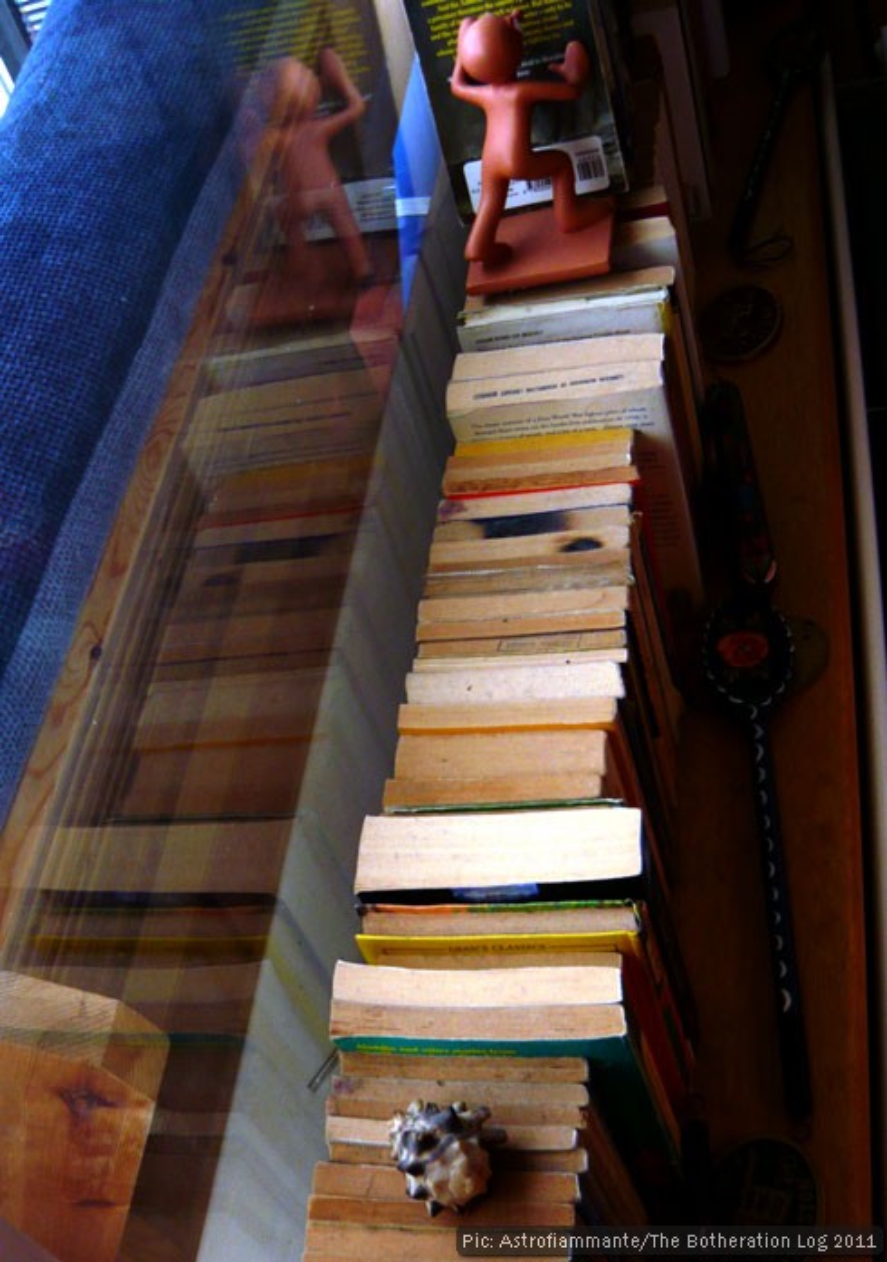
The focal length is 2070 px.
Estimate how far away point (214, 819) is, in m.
0.87
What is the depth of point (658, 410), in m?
0.99
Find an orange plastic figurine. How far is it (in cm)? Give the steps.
Position in the image: (515, 129)
Endpoints: (500, 15), (505, 263)
Size in pixels = √((505 - 500)² + (263 - 15)²) = 248 px
True size ≈ 11.8 cm
Distance = focal length · true size / size in pixels = 2070 · 11.8 / 248 = 98.5 cm
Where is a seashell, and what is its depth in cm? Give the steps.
Position in the image: (444, 1152)
Endpoints: (415, 1099), (466, 1204)
Size in pixels = √((466 - 415)² + (1204 - 1099)²) = 117 px
True size ≈ 4.2 cm
Distance = focal length · true size / size in pixels = 2070 · 4.2 / 117 = 74.3 cm
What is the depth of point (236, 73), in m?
0.93
